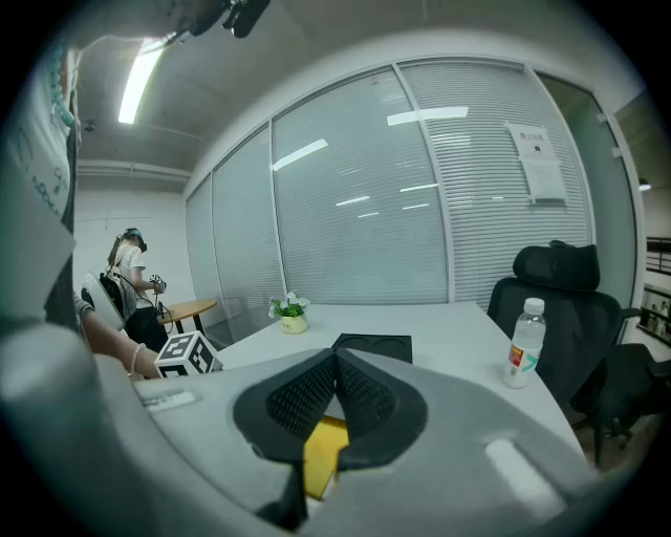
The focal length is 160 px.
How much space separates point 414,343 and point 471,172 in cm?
91.8

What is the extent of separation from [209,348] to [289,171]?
125.9 centimetres

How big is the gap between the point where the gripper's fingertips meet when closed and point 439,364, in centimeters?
42.1

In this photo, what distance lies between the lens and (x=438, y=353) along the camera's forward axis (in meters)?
0.387

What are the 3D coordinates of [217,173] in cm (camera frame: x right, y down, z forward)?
(-151.1, -119.7, 153.4)

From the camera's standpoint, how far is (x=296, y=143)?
40.86 inches

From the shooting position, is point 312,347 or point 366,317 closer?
point 312,347

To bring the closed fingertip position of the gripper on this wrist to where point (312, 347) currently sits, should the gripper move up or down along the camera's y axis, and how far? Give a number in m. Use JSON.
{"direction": "down", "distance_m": 0.234}

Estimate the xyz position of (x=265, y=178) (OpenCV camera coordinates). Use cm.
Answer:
(-62.2, -77.7, 119.7)

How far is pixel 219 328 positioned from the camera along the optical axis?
1.900m

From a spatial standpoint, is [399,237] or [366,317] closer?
[366,317]

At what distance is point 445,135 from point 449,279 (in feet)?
2.715

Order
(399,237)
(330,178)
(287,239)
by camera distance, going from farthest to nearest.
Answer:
1. (287,239)
2. (330,178)
3. (399,237)

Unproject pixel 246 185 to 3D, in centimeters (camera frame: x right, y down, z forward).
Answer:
(-87.5, -80.6, 130.4)

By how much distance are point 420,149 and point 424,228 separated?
1.537 ft

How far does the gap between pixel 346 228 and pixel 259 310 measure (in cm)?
114.0

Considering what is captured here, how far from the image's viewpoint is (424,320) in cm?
61.6

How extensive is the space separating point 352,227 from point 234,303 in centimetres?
157.2

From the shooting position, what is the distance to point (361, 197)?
0.906m

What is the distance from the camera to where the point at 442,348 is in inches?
15.91

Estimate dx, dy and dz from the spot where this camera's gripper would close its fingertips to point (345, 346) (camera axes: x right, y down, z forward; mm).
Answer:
(27, 154, 288)

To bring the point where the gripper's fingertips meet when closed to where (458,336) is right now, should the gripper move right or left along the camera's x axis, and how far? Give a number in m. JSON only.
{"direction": "right", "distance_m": 0.422}

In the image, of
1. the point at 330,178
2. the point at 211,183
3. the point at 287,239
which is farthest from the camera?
the point at 211,183

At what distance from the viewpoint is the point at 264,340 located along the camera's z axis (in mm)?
612

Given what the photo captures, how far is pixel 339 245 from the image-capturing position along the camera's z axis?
100.3 cm

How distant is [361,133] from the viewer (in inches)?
33.07
